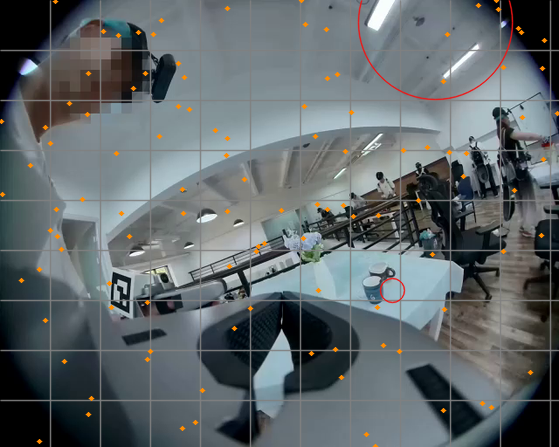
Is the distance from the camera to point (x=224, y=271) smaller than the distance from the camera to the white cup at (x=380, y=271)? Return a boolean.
False

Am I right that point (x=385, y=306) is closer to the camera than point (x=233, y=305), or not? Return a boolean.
False

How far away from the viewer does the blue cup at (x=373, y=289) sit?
It's 0.4 m away.

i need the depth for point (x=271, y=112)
Point (x=271, y=112) sits about 1.4 m away.

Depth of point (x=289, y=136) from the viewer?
About 1.4 m.

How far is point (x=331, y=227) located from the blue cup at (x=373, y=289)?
Best guess: 1.1 m.

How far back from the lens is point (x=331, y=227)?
Maybe 1.5 m.

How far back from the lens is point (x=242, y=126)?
Close to 1.4 m.

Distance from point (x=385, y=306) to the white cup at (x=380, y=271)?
0.2 m or so.

